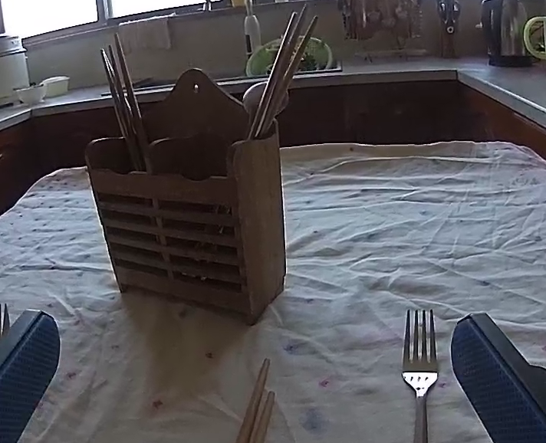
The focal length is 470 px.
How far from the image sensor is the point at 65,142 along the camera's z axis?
1506 mm

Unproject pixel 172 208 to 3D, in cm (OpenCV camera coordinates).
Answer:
(-7.4, -0.9, 34.8)

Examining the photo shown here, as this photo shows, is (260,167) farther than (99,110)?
No

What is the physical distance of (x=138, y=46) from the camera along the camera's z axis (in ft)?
6.157

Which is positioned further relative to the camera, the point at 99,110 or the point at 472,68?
the point at 99,110

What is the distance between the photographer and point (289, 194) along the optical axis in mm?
597

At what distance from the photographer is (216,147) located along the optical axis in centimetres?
37.7

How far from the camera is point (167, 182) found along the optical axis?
13.35 inches

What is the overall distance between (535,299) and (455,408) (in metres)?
0.135

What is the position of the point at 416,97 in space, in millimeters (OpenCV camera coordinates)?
(423, -356, 1310)

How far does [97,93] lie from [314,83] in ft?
2.624

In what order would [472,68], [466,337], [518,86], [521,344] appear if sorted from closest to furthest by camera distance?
[466,337] → [521,344] → [518,86] → [472,68]

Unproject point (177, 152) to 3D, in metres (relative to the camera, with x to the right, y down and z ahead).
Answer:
(-0.074, -0.053, 0.357)

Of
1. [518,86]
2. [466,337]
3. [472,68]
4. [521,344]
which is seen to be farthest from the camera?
[472,68]

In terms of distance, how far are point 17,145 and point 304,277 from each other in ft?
4.486

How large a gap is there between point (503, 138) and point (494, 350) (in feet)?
3.224

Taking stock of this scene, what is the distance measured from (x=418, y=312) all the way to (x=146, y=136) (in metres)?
0.273

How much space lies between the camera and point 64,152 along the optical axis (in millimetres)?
1524

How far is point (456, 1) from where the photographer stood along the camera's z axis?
5.104 feet

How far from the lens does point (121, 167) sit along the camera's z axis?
1.289 feet

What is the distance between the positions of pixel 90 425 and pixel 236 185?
186 mm

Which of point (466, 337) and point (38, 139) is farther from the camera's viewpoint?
point (38, 139)

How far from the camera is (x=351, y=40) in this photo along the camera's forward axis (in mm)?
1663
